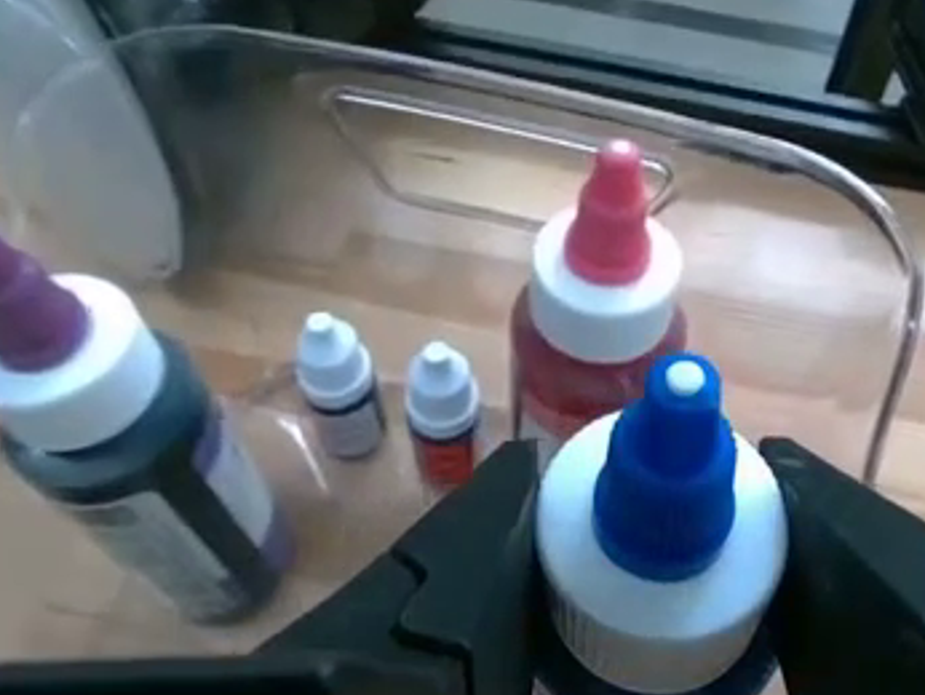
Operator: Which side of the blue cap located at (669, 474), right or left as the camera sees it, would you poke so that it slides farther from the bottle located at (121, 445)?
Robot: left
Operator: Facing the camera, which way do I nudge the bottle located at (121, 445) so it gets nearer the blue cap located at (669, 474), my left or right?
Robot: left
